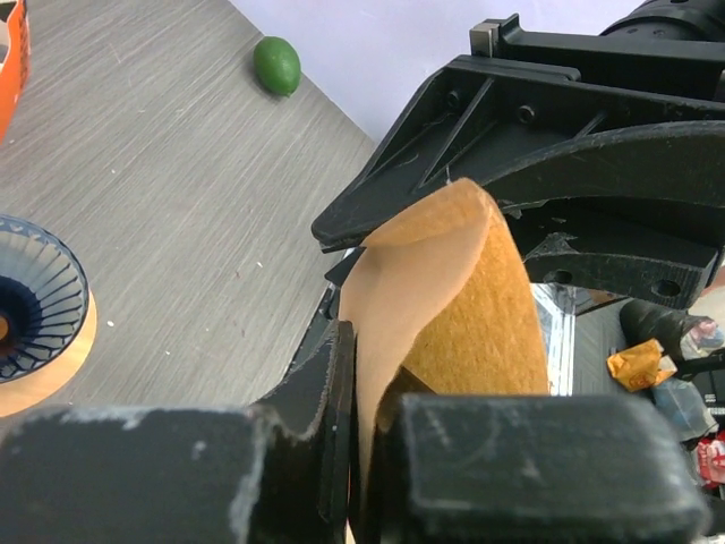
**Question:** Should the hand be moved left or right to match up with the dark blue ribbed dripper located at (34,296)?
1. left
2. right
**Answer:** 1. left

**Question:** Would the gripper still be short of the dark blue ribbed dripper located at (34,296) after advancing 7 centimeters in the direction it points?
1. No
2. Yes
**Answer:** 2. Yes

